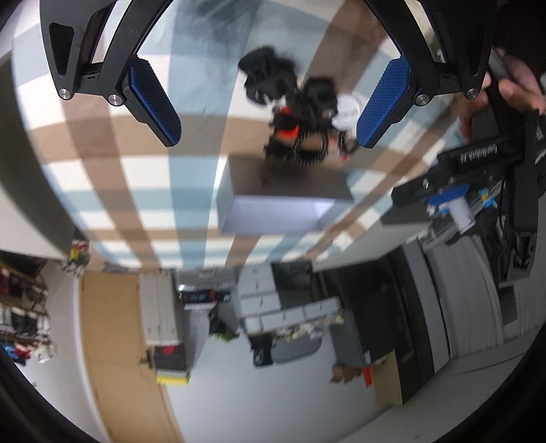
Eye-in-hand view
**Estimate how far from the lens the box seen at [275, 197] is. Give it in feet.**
0.8ft

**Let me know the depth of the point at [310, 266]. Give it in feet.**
6.9ft

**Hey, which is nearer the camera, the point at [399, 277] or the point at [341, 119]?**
the point at [341, 119]

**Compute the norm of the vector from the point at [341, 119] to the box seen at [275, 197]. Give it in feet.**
0.4ft

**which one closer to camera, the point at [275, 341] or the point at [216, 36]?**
the point at [216, 36]

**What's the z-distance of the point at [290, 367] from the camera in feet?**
5.7ft

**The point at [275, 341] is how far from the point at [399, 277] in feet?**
5.7ft

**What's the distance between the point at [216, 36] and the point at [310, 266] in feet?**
7.1ft

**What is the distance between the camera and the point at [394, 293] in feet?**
6.9ft

